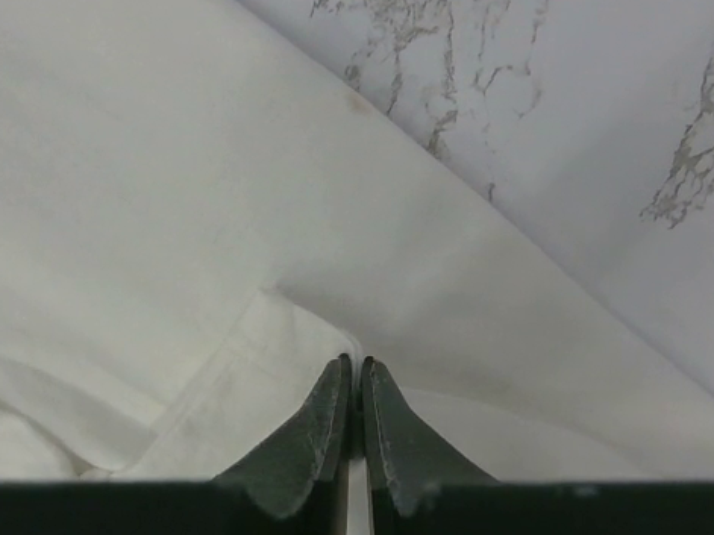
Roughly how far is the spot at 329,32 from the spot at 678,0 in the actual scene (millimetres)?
95 millimeters.
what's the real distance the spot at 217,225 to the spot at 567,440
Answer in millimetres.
121 millimeters.
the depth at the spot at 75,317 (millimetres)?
162 millimeters.
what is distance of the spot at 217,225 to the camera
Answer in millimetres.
162 millimeters.
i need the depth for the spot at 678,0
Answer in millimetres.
162 millimeters.
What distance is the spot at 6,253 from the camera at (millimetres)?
160 millimeters.
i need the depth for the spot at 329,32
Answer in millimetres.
159 millimeters.
